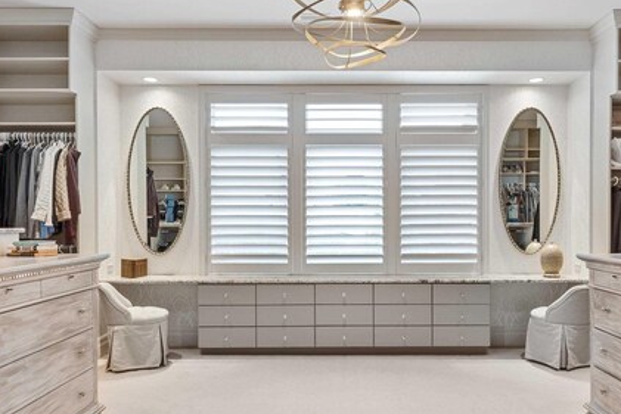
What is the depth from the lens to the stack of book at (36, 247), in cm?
293.9
